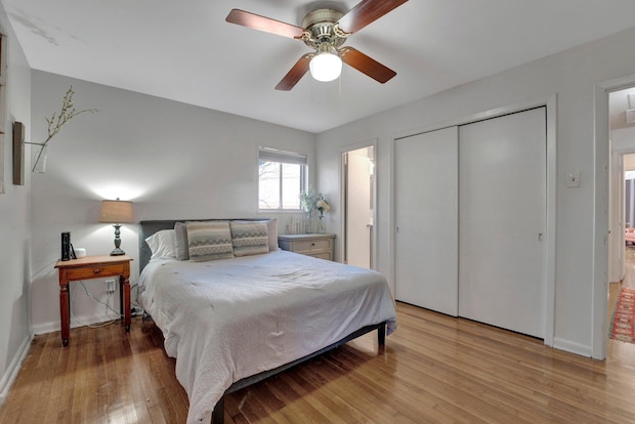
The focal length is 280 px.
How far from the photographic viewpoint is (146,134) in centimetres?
331

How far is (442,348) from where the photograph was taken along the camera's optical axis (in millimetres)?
2454

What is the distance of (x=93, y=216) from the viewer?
300 centimetres

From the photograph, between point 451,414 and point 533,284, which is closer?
point 451,414

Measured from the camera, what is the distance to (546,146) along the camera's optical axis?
2.54 meters

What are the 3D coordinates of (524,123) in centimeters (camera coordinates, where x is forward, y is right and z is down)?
(268, 196, -84)

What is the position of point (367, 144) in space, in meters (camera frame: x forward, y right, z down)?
(4.06, 0.71, -0.96)

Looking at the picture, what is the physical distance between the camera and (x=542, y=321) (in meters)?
2.57

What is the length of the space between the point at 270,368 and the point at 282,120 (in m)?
3.42

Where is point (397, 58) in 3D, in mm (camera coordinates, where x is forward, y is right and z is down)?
(2511, 710, -1354)

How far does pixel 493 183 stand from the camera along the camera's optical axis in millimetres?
2910

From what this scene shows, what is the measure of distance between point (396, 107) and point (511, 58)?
53.5 inches

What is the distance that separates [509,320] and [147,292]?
346 centimetres

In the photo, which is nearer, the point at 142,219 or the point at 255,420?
the point at 255,420

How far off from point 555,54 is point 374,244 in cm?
268

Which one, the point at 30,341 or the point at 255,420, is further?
the point at 30,341

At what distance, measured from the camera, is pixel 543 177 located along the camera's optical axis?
2572 millimetres

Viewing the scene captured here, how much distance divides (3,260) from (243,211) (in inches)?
95.2

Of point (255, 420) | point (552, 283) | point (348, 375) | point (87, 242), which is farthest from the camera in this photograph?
point (87, 242)

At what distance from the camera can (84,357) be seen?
228 centimetres

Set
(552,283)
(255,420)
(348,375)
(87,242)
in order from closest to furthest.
(255,420) → (348,375) → (552,283) → (87,242)

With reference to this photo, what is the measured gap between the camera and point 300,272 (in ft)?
7.96

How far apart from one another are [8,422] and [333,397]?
5.91 ft
